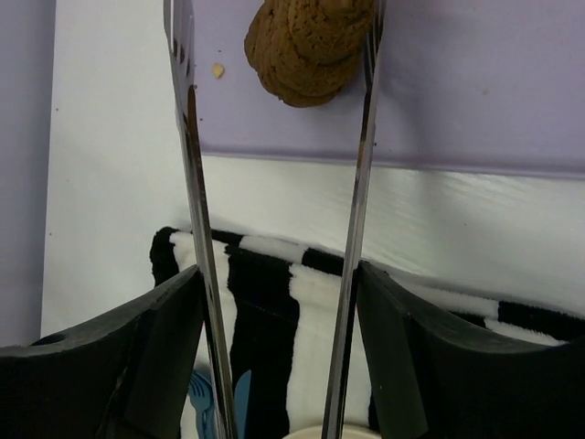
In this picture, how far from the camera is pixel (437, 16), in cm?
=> 17.9 cm
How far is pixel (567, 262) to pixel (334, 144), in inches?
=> 5.2 in
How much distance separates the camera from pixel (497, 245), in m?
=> 0.178 m
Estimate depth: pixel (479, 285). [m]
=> 0.184 m
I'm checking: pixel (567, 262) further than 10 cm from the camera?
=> Yes
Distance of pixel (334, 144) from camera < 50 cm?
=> Yes
